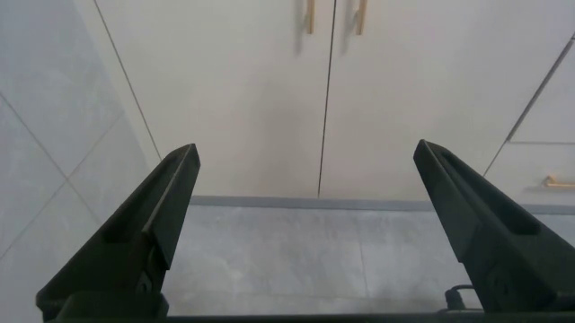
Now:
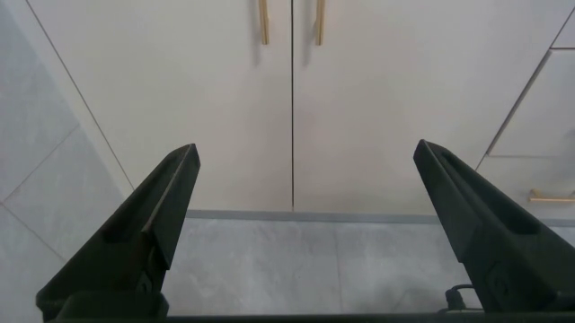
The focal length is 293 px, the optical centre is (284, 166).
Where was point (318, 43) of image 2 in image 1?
[358, 33]
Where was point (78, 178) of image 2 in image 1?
[122, 162]
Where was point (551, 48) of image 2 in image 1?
[572, 39]
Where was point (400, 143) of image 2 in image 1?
[426, 130]
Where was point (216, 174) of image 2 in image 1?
[248, 160]
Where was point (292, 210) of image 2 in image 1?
[317, 196]
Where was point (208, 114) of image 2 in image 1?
[248, 101]
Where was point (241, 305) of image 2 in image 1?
[270, 287]
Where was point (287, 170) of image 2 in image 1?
[317, 157]
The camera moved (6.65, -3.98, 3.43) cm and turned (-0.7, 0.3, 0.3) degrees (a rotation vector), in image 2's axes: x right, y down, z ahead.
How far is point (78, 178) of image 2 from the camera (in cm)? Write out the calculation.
In image 1: (122, 162)
Lens distortion: small
Without the rotation = (122, 162) rotated by (0.7, -0.3, -0.3) degrees = (120, 159)
Parallax in x = 120 - 78 = 42 px
Pixels from centre = 120 - 284 = -164 px
Depth = (focal length · move right - pixels from centre · move ahead) / parallax = (293 · 6.65 - (-164) · 3.43) / 42 = (1948.45 - (-562.52)) / 42 = 2510.97 / 42 = 59.8 cm
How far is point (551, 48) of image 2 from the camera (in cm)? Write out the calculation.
In image 1: (572, 39)
Lens distortion: too large to triangulate
Estimated depth ≈ 44.4 cm
